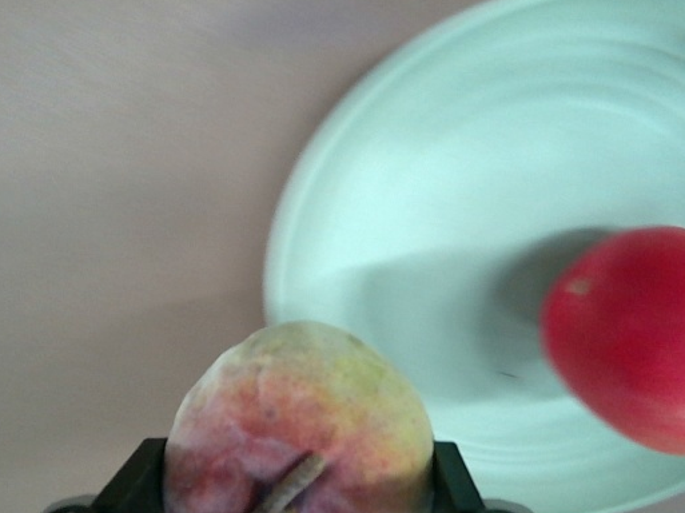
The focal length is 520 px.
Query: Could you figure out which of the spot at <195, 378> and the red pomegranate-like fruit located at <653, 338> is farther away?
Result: spot at <195, 378>
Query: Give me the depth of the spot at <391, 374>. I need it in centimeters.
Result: 14.3
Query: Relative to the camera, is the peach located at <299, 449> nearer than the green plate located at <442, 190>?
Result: Yes
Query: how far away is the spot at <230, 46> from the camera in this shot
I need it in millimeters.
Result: 194
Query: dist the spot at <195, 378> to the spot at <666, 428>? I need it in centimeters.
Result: 19.4
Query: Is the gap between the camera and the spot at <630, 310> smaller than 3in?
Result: No
